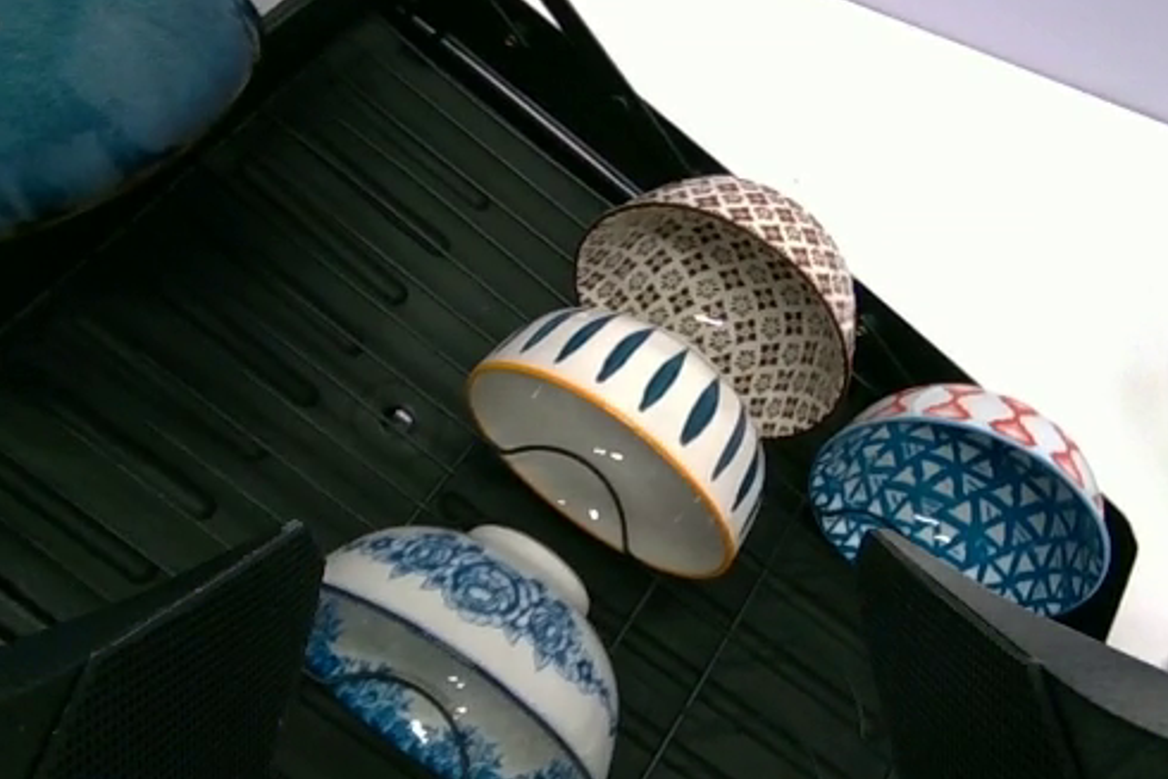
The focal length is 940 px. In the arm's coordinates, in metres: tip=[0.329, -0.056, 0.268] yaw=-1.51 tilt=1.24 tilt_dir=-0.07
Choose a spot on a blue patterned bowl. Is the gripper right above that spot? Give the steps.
Blue patterned bowl: at (458, 642)
Spot straight below the gripper: (455, 623)
Error right in the image ≈ 0.002 m
Error up in the image ≈ -0.005 m
Image right, in the arm's axes = (cos(yaw), sin(yaw)) = (cos(-1.51), sin(-1.51)) = (0.061, -0.998)
Image up, in the arm's axes = (-sin(yaw), cos(yaw)) = (0.998, 0.061)
Move = error right × image right + error up × image up = 0.002 × (0.061, -0.998) + (-0.005) × (0.998, 0.061) = (-0.005, -0.002) m
Target = tip + move = (0.329, -0.056) + (-0.005, -0.002) = (0.324, -0.058) m
Distance to move = √((-0.005)² + (-0.002)²) = 0.005 m
Lined up (within 0.02 m)? 0.005 < 0.02, so yes
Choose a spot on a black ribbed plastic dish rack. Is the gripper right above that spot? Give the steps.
Black ribbed plastic dish rack: at (108, 396)
Spot straight below the gripper: (455, 623)
Error right in the image ≈ -0.113 m
Error up in the image ≈ 0.092 m
Image right, in the arm's axes = (cos(yaw), sin(yaw)) = (cos(-1.51), sin(-1.51)) = (0.061, -0.998)
Image up, in the arm's axes = (-sin(yaw), cos(yaw)) = (0.998, 0.061)
Move = error right × image right + error up × image up = -0.113 × (0.061, -0.998) + 0.092 × (0.998, 0.061) = (0.085, 0.118) m
Target = tip + move = (0.329, -0.056) + (0.085, 0.118) = (0.414, 0.062) m
Distance to move = √(0.085² + 0.118²) = 0.145 m
Lined up (within 0.02 m)? 0.145 ≥ 0.02, so no
